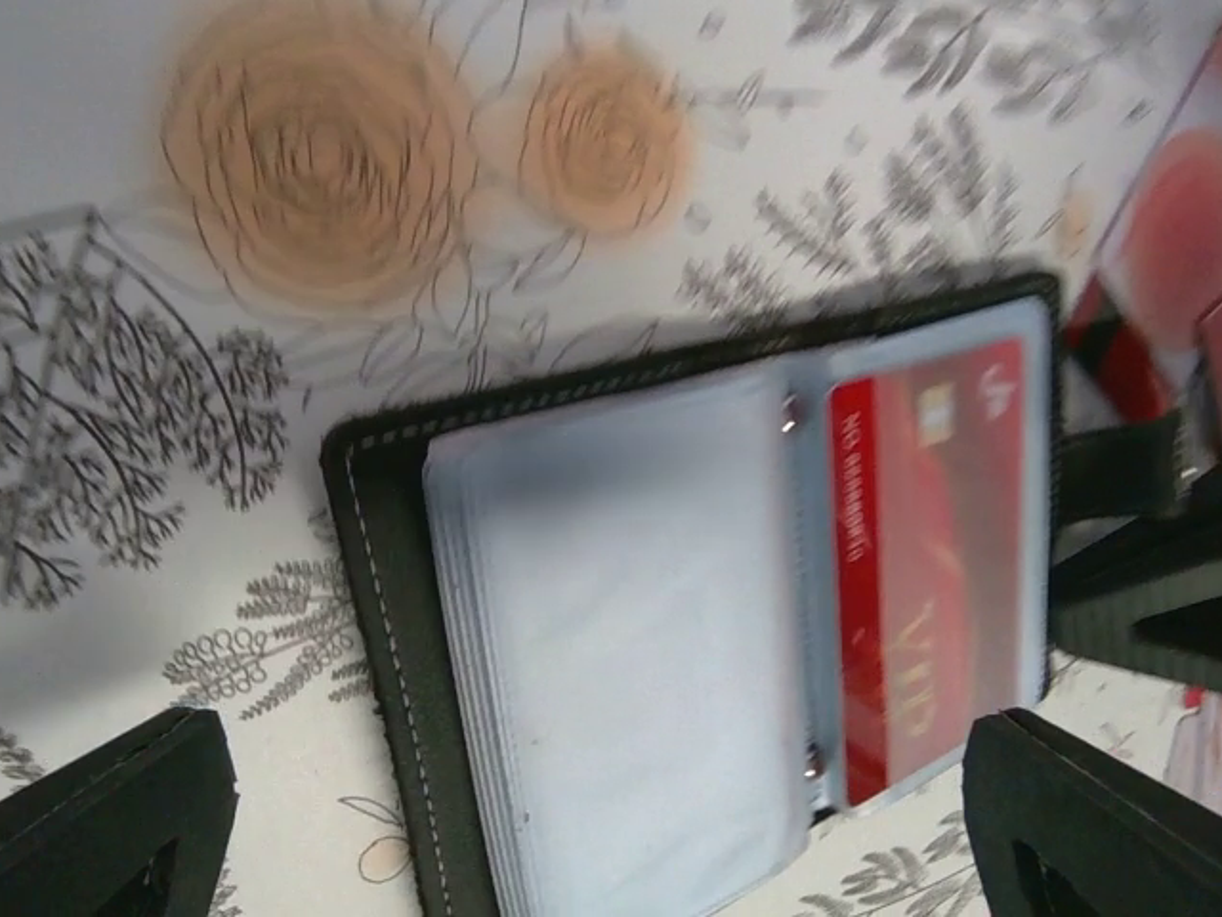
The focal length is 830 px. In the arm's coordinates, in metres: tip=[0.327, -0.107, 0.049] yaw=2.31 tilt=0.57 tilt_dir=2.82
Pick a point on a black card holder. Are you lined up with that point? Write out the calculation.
Black card holder: at (377, 447)
Going straight down, the gripper lands at: (500, 660)
Error right in the picture ~ -0.015 m
Error up in the picture ~ 0.033 m
Picture right, in the arm's axes = (cos(yaw), sin(yaw)) = (cos(2.31), sin(2.31)) = (-0.674, 0.739)
Picture up, in the arm's axes = (-sin(yaw), cos(yaw)) = (-0.739, -0.674)
Move = error right * picture right + error up * picture up = -0.015 * (-0.674, 0.739) + 0.033 * (-0.739, -0.674) = (-0.014, -0.033) m
Goal = tip + move = (0.327, -0.107) + (-0.014, -0.033) = (0.313, -0.140) m
Length of the move = sqrt((-0.014)**2 + (-0.033)**2) = 0.036 m
Lined up (within 0.02 m)? 0.036 >= 0.02, so no
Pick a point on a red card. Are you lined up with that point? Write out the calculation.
Red card: at (928, 421)
Going straight down, the gripper lands at: (500, 660)
Error right in the picture ~ 0.086 m
Error up in the picture ~ 0.029 m
Picture right, in the arm's axes = (cos(yaw), sin(yaw)) = (cos(2.31), sin(2.31)) = (-0.674, 0.739)
Picture up, in the arm's axes = (-sin(yaw), cos(yaw)) = (-0.739, -0.674)
Move = error right * picture right + error up * picture up = 0.086 * (-0.674, 0.739) + 0.029 * (-0.739, -0.674) = (-0.079, 0.044) m
Goal = tip + move = (0.327, -0.107) + (-0.079, 0.044) = (0.248, -0.063) m
Length of the move = sqrt((-0.079)**2 + 0.044**2) = 0.090 m
Lined up (within 0.02 m)? 0.090 >= 0.02, so no
